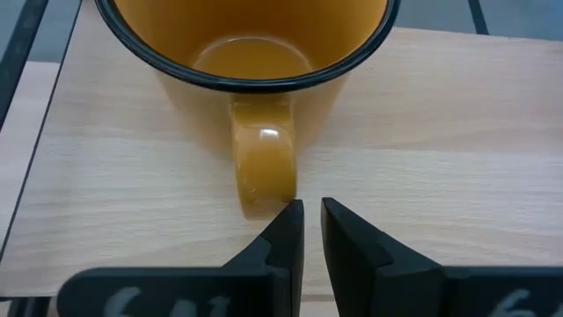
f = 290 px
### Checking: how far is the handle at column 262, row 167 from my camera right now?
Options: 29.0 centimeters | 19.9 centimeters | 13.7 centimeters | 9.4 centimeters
9.4 centimeters

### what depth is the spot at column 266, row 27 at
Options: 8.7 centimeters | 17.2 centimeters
17.2 centimeters

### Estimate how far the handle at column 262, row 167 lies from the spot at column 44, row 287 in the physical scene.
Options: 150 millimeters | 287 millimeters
150 millimeters

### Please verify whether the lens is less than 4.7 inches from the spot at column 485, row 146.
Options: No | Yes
No

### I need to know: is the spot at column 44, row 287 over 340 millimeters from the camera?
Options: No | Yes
No

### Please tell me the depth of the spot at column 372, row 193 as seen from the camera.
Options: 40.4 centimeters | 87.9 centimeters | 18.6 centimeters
18.6 centimeters

